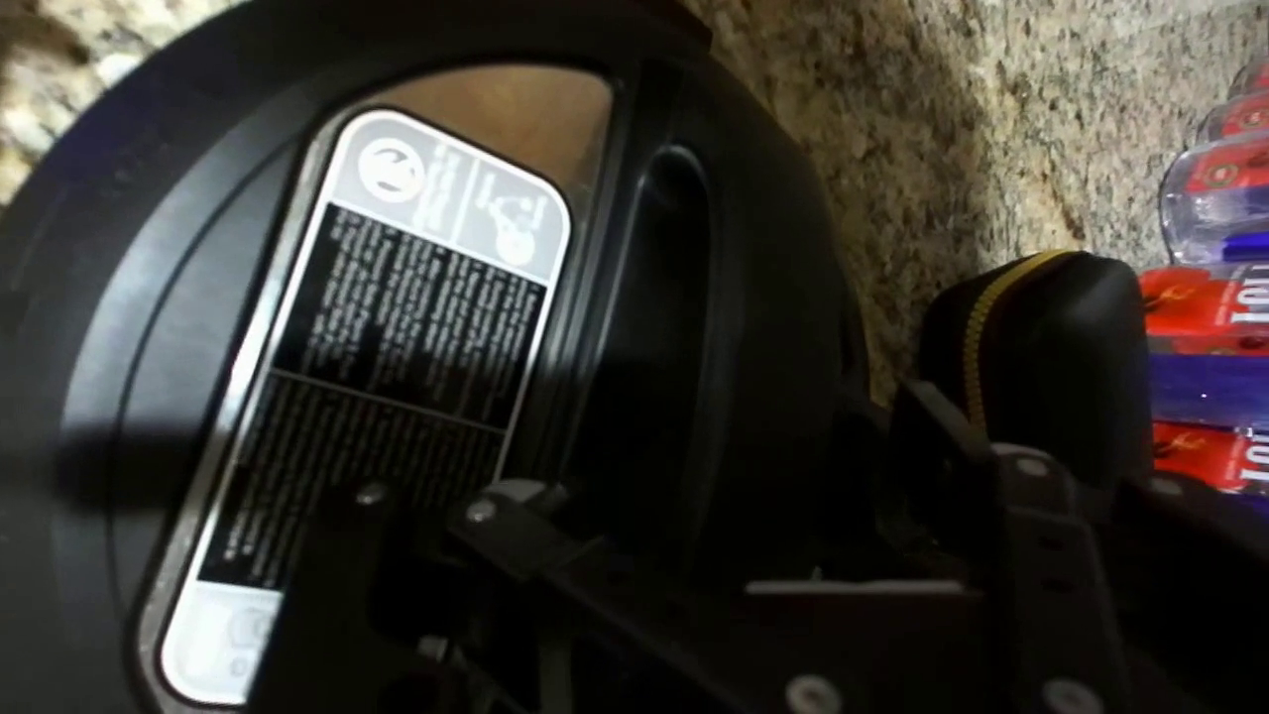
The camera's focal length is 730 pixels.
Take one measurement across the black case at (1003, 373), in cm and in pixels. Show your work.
Actual span ≈ 9.5 cm
Edges: (917, 377), (1149, 368)
Span in pixels = √((1149 − 917)² + (377 − 368)²) = 232 px
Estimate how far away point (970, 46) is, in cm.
30.6
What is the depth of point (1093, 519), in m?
0.118
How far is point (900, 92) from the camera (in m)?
0.279
